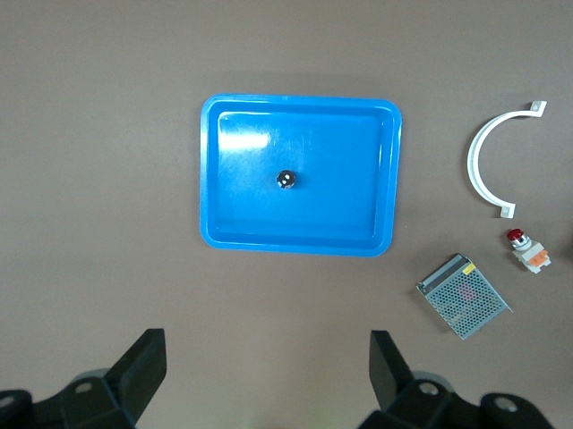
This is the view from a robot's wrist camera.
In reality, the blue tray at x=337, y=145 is 33.6cm wide.
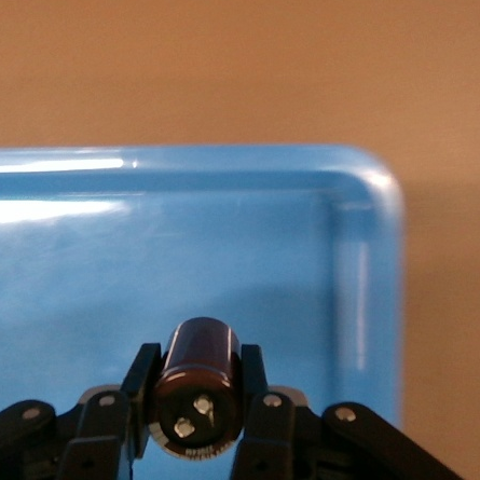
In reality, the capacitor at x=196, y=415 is 2.6cm wide.
